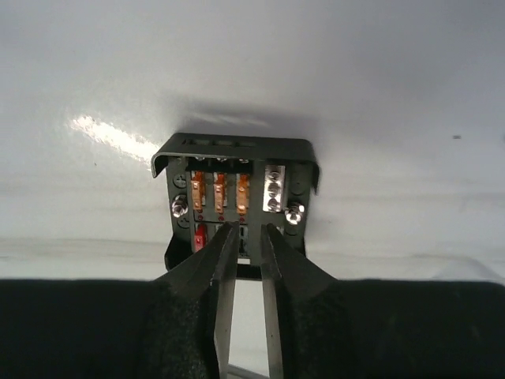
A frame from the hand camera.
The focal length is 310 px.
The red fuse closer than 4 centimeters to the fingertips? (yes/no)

no

